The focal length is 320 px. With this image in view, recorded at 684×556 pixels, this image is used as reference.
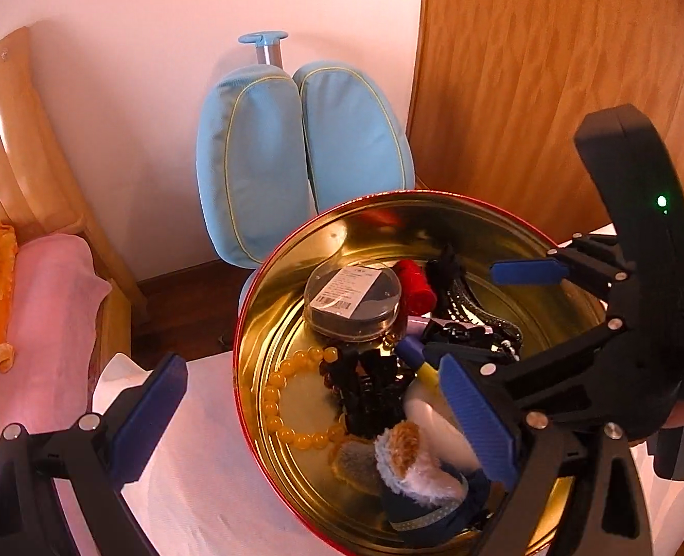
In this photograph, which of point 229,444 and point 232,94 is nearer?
point 229,444

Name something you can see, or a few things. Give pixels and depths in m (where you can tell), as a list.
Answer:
- round tin (237,342): 0.155 m
- bed (47,301): 0.470 m
- wooden door (546,59)

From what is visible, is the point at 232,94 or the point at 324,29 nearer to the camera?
the point at 232,94

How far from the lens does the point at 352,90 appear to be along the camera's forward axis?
0.510 meters

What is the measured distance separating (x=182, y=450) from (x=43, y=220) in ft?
2.718

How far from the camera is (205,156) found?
1.472 feet

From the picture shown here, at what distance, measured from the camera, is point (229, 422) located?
0.204 m

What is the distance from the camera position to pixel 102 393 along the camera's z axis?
200mm

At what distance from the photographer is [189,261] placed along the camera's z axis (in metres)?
1.086

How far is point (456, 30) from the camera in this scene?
60.1 cm

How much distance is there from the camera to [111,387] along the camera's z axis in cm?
20.4

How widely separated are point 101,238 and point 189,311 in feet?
1.439

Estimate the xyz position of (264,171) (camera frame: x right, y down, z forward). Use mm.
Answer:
(-134, -186, 518)

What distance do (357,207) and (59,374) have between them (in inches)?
25.07

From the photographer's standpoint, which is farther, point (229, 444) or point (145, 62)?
point (145, 62)

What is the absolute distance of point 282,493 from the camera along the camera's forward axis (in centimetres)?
11.2

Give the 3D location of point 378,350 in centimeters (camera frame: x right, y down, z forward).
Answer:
(2.5, 4.9, 20.8)

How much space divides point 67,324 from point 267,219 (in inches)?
19.98
